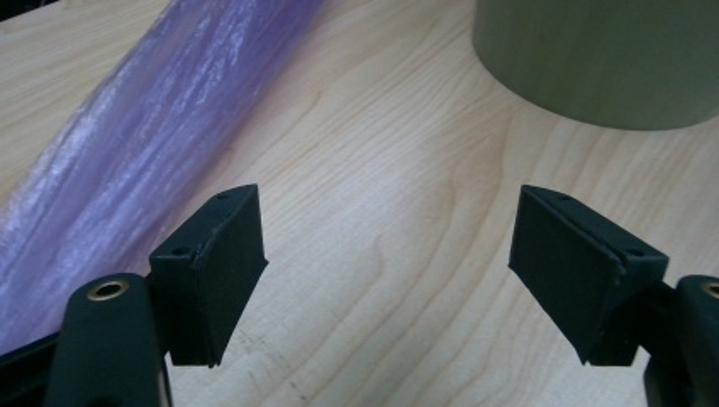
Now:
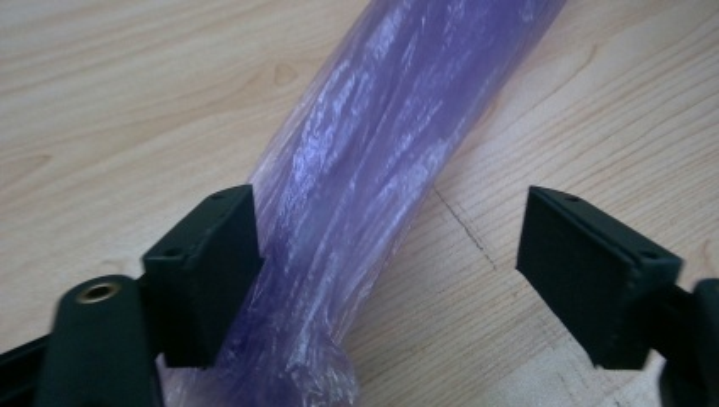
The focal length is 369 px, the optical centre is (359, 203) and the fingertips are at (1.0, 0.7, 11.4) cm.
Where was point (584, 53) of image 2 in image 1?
[310, 100]
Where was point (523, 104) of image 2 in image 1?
[254, 153]
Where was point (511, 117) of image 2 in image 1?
[241, 168]
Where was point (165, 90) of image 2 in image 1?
out of view
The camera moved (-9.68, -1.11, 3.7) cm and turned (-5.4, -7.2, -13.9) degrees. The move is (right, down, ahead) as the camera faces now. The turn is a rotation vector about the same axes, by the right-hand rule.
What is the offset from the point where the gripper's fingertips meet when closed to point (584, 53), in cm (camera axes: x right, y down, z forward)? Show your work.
In image 1: (310, 100)
Lens distortion: small
Without the rotation = (310, 100) rotated by (5.4, 7.2, 13.9) degrees = (387, 59)
Disparity in x = 387 - 584 = -197 px
Pixels from centre = 387 - 359 = 28 px
Depth = (focal length * move right - pixels from centre * move ahead) / disparity = (369 * (-9.68) - 28 * 3.7) / (-197) = (-3571.92 - 103.6) / (-197) = -3675.52 / (-197) = 18.7 cm
Right of the camera ~ 11.6 cm
Down from the camera ~ -7.7 cm
From the fingertips = (right, down, depth) - fingertips = (11.6, -7.7, 18.7) - (1.0, 0.7, 11.4) = (10.6, -8.4, 7.3) cm
Would closing now pinch that exact spot? no
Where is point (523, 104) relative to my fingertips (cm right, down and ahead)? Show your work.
In image 1: (254, 153)
Lens distortion: small
Without the rotation = (254, 153) rotated by (5.4, 7.2, 13.9) degrees = (320, 101)
Disparity in x = 320 - 523 = -203 px
Pixels from centre = 320 - 359 = -39 px
Depth = (focal length * move right - pixels from centre * move ahead) / disparity = (369 * (-9.68) - (-39) * 3.7) / (-203) = (-3571.92 - (-144.3)) / (-203) = -3427.62 / (-203) = 16.9 cm
Right of the camera = (x - centre x) * depth / focal length = (523 - 359) * 16.9 / 369 = 7.5 cm
Down from the camera = (y - centre y) * depth / focal length = (104 - 203) * 16.9 / 369 = -4.5 cm
From the fingertips = (right, down, depth) - fingertips = (7.5, -4.5, 16.9) - (1.0, 0.7, 11.4) = (6.5, -5.2, 5.5) cm
Would closing now pinch that exact spot? no
